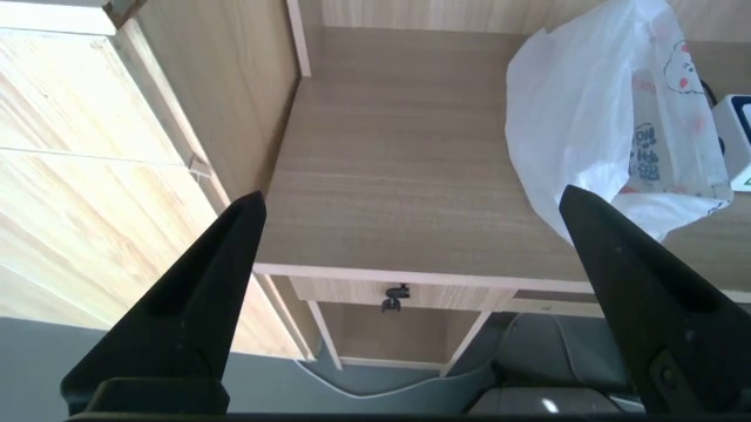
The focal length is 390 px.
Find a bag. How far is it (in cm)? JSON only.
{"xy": [610, 106], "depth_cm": 37.3}
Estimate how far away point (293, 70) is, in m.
0.592
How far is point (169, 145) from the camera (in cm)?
34.0
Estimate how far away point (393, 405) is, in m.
1.005
